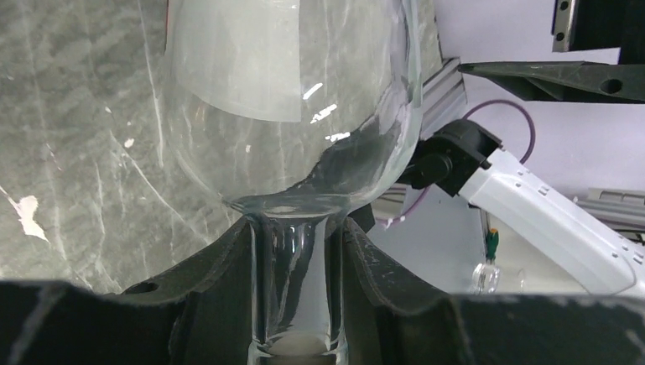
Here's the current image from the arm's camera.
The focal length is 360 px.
point x=444, y=183 depth (from camera): 16.8 inches.
camera-to-point x=626, y=230 distance: 24.0 inches.
Distance (point x=626, y=230, point x=460, y=20): 17.8 inches.
point x=616, y=89 or point x=460, y=20 farther away: Point x=460, y=20.
point x=446, y=51 camera depth: 25.8 inches.
distance camera to point x=27, y=179: 9.5 inches.
